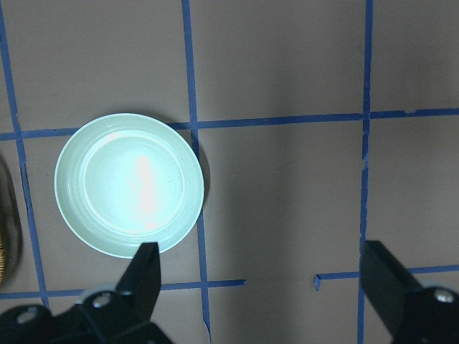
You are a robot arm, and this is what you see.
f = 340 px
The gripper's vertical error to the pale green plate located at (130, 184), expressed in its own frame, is 4.4 centimetres down.
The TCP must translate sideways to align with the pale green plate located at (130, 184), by 16.3 centimetres to the left.
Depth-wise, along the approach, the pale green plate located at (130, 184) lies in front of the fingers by 29.9 centimetres.
